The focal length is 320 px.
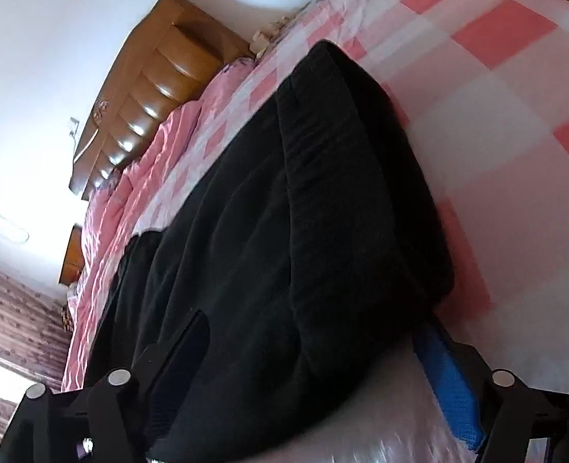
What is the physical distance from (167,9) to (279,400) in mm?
1788

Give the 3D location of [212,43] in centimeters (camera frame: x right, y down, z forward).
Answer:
(-40.3, -99.2, 145.4)

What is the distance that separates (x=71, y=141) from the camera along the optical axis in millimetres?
1971

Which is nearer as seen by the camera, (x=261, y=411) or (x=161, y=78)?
(x=261, y=411)

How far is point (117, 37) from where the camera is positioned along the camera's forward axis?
4.731 feet

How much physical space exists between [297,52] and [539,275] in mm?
369

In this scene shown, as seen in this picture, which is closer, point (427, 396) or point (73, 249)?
point (427, 396)

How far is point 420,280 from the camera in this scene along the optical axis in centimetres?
9.7

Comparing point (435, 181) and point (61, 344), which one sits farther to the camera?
point (61, 344)

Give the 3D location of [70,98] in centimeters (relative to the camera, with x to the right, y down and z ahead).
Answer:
(-149.9, -90.9, 170.4)

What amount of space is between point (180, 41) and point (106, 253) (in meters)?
1.122

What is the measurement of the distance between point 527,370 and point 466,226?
2.44 inches

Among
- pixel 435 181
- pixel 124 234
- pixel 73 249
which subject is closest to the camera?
pixel 435 181

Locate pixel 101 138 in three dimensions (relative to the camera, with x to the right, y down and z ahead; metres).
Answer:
(-1.267, -0.632, 1.864)

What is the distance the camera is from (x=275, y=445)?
0.462ft

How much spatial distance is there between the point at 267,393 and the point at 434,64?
0.688 ft

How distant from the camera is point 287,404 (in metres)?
0.133

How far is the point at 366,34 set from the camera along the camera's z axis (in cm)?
24.2

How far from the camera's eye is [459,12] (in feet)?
0.520

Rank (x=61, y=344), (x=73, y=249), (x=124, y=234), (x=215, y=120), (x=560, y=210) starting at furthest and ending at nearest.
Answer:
(x=61, y=344)
(x=73, y=249)
(x=124, y=234)
(x=215, y=120)
(x=560, y=210)

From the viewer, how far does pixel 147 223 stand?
603mm

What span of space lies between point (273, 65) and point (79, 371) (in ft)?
3.554

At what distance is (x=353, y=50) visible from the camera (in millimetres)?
247
